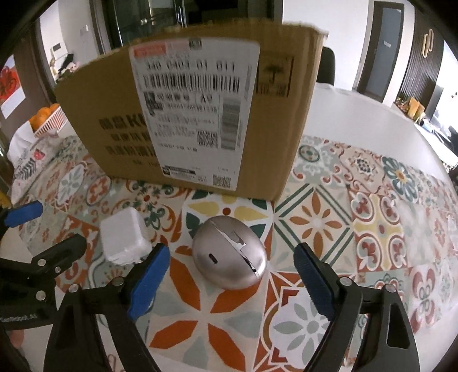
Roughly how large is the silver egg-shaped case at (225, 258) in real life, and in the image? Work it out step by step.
Actual size ≈ 5.0 cm
Edges: (209, 282), (248, 226)
Size in the image = √((248 - 209)² + (282 - 226)²) = 68 px
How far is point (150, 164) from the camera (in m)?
0.157
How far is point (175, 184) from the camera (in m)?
0.182
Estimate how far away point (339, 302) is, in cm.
5.8
